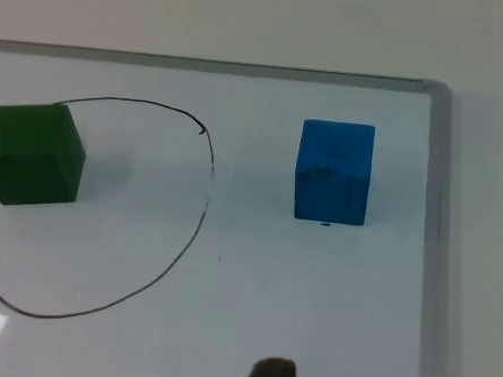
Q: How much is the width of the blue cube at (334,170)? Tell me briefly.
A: 48 millimetres wide.
